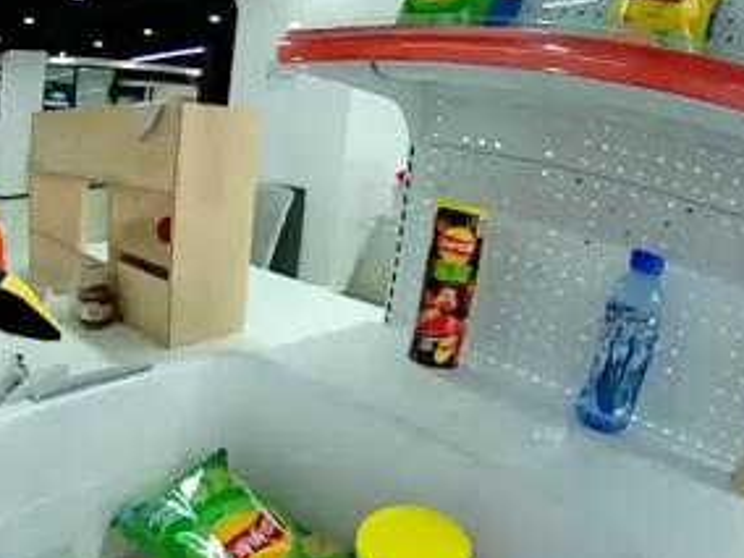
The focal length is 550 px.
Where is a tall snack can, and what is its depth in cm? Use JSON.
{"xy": [449, 281], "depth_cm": 64.6}
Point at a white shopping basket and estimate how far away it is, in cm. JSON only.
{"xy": [22, 475], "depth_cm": 36.9}
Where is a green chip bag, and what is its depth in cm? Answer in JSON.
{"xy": [231, 540], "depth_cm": 39.9}
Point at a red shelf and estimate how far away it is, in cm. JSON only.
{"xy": [664, 69], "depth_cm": 28.5}
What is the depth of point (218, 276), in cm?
111.0
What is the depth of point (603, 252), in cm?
60.9
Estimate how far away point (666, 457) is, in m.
0.516
